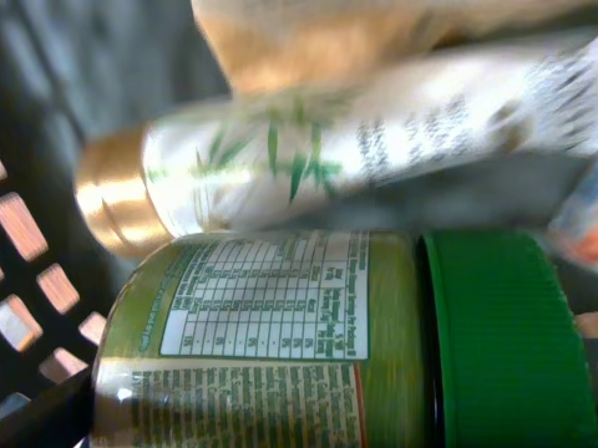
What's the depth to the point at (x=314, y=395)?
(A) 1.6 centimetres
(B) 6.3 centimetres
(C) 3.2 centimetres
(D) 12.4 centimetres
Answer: (B)
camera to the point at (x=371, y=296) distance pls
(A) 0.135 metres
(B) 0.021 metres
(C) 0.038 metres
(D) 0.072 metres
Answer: (D)
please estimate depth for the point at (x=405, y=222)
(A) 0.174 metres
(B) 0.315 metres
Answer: (A)
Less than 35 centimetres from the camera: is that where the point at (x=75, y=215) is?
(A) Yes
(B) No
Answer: (A)
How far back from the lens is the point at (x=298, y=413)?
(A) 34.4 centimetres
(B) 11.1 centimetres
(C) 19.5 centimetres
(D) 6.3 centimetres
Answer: (D)
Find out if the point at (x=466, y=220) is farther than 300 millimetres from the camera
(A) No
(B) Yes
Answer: (A)
